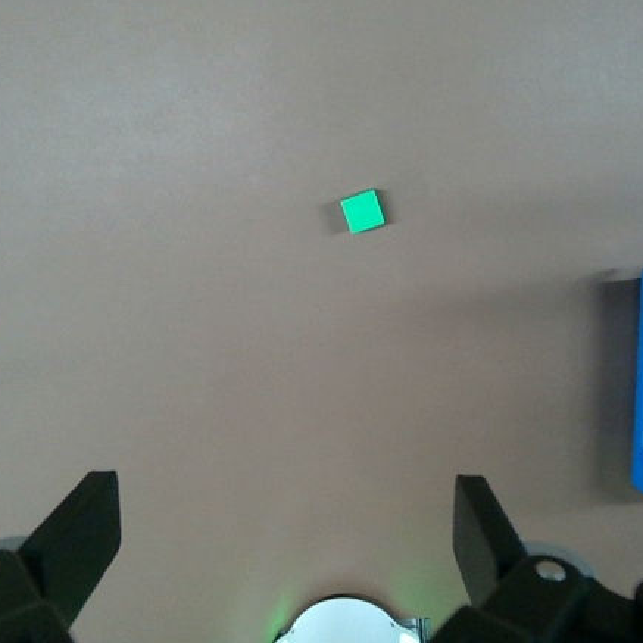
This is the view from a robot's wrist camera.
fingertip-to-green cube near [364, 208] lateral offset ... 1.9 inches to the right
camera depth of the green cube near [364, 208] ... 22.3 inches
Cam view up-or-down from the gripper axis for the green cube near [364, 208] ... up
